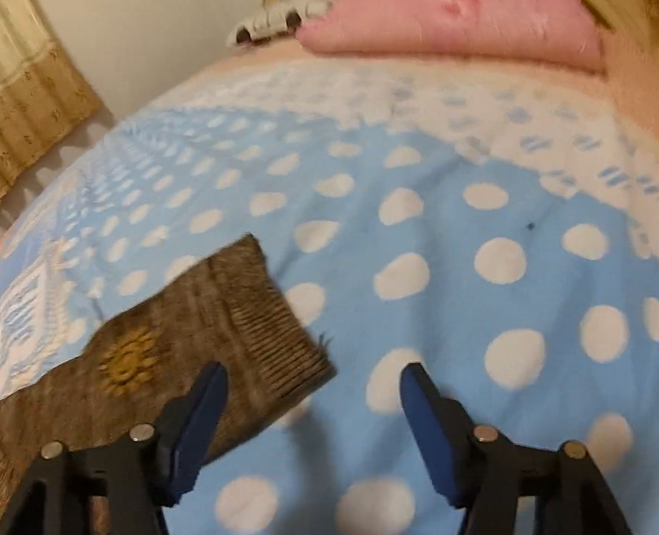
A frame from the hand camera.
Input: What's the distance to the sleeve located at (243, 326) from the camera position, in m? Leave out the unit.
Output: 0.182
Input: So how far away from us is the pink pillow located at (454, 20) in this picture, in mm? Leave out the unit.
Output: 381
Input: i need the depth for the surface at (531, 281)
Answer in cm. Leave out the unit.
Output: 15.6
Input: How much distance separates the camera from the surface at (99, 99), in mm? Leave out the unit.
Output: 1438
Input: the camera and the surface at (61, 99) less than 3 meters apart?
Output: Yep.
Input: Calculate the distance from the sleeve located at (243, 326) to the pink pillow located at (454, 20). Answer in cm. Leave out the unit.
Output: 53.1
